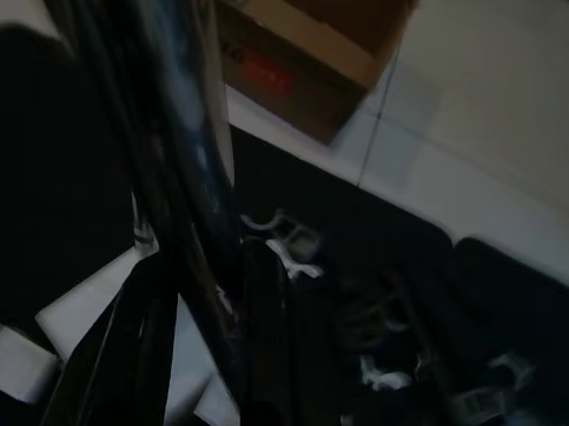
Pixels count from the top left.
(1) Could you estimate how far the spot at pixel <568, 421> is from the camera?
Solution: About 78.5 cm
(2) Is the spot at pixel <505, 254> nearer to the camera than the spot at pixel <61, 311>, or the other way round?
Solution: The spot at pixel <61, 311>
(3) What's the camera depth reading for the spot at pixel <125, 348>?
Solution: About 7.2 cm
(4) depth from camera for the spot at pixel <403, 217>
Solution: About 83.0 cm
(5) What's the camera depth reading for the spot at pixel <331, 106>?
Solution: About 75.3 cm
